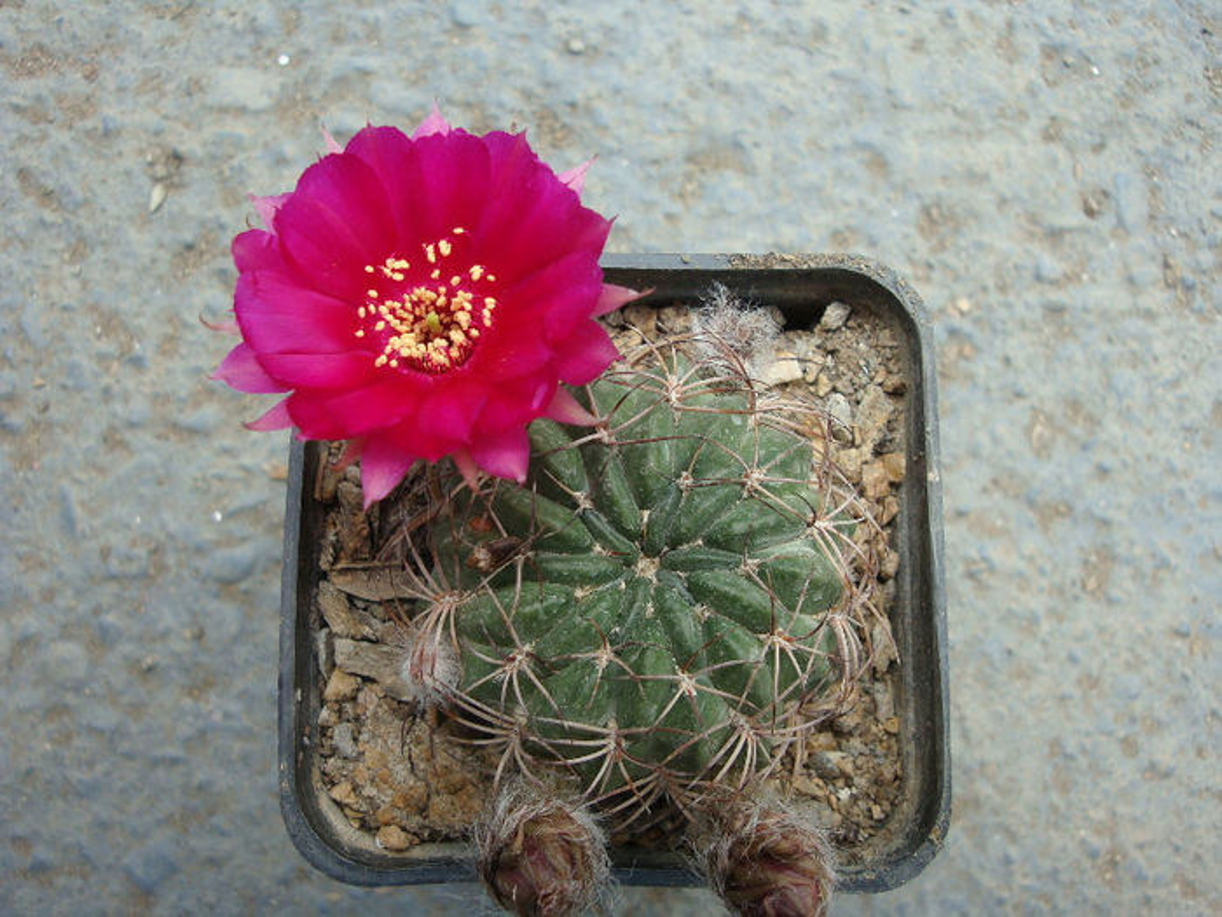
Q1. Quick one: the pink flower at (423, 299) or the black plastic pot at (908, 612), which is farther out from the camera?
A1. The black plastic pot.

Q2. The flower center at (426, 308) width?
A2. 1.5 cm.

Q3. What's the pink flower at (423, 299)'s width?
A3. 3.8 cm.

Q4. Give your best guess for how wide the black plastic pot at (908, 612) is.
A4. 8.1 cm.

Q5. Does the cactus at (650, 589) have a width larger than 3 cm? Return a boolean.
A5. True

